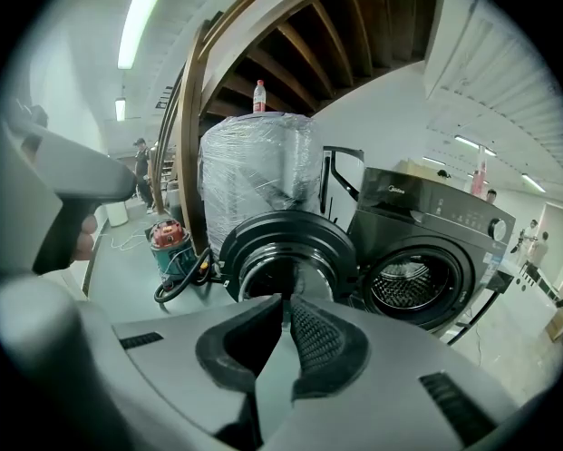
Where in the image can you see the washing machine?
(429, 239)

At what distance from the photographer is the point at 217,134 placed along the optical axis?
0.61 metres

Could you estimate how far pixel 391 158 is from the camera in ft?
4.07

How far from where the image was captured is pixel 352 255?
37.1cm

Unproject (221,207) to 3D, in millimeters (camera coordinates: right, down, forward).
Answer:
(-328, -100, 717)

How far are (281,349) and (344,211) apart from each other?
3.860 feet

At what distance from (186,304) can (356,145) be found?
2244mm

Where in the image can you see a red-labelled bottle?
(258, 95)

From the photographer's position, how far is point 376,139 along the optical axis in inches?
48.98

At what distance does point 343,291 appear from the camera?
0.44m

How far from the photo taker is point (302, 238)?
0.36 m

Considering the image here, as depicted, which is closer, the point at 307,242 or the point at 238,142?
the point at 307,242

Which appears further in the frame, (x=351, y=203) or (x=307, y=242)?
(x=351, y=203)

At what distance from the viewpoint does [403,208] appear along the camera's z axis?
1.017 feet

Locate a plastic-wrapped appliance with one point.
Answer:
[257, 176]

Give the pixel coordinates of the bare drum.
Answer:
(412, 281)

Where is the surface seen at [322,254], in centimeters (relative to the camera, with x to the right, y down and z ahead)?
(11.3, 8.1, 36.6)

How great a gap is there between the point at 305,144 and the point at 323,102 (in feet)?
4.80

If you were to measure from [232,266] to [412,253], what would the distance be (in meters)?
0.57

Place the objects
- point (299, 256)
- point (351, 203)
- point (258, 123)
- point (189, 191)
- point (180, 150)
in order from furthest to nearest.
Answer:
point (351, 203) → point (189, 191) → point (180, 150) → point (258, 123) → point (299, 256)

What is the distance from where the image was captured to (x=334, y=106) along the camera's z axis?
131.4cm
